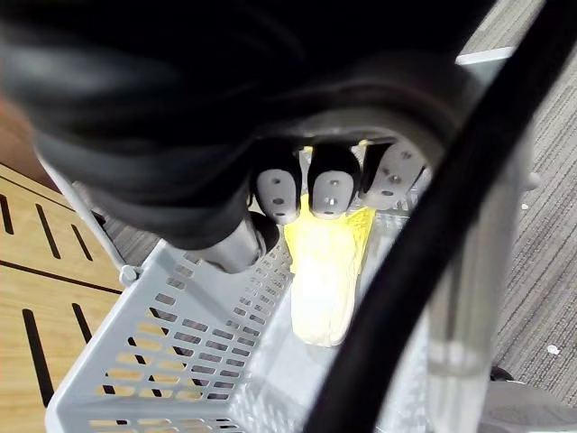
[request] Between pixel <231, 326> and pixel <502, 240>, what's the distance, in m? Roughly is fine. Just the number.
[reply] 0.27
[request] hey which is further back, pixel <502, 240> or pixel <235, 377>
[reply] pixel <235, 377>
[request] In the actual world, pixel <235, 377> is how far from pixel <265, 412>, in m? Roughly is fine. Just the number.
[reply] 0.05
